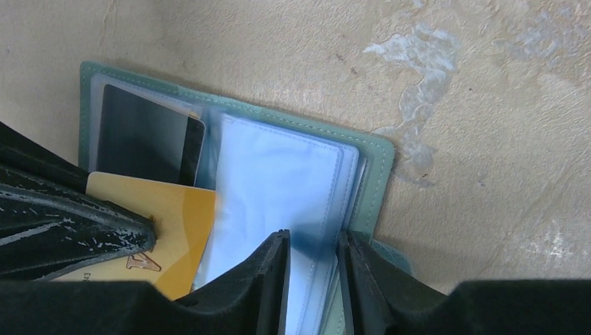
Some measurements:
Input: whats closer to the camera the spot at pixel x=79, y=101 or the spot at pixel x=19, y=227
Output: The spot at pixel x=19, y=227.
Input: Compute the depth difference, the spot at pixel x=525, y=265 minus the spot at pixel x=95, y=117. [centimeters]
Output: About -6.2 cm.
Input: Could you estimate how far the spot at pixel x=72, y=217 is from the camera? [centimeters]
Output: About 14.9 cm.
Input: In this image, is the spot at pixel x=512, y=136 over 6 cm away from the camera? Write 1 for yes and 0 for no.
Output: 1
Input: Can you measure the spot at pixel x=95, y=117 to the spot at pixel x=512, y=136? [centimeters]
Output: About 19.4 cm.
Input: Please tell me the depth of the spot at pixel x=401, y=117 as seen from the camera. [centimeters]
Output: About 13.7 cm.
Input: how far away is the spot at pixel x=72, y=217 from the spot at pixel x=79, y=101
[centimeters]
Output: About 8.2 cm.
